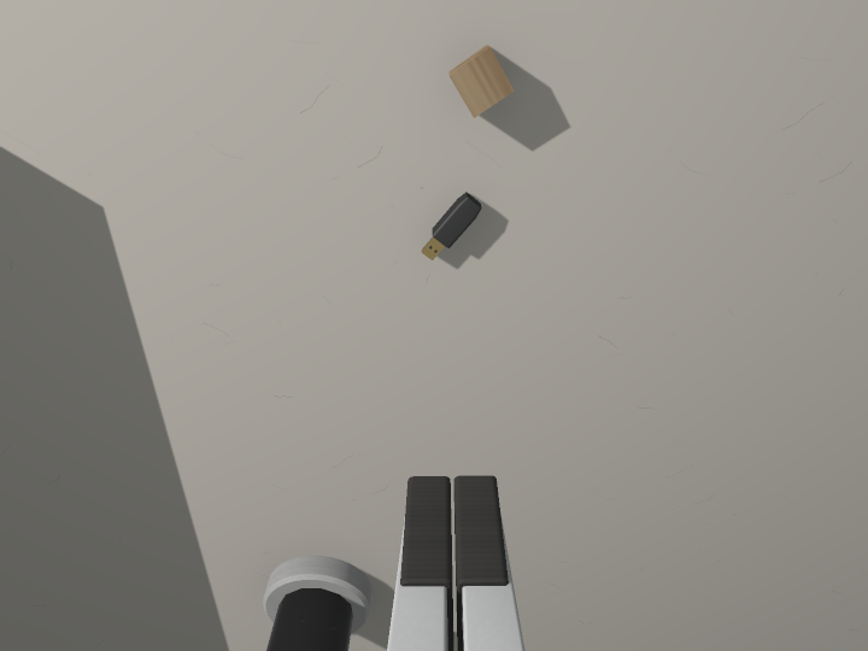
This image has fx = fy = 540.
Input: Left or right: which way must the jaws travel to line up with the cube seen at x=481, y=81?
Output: My answer: right.
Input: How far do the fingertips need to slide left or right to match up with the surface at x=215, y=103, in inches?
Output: 4.6 inches left, more or less.
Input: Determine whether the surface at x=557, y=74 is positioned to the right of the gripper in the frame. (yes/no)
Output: yes
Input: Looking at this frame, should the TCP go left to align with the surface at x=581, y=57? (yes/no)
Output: no
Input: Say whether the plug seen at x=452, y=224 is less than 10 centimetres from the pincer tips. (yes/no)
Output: no
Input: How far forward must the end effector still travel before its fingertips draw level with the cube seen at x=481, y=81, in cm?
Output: Roughly 18.2 centimetres ahead of the tips.
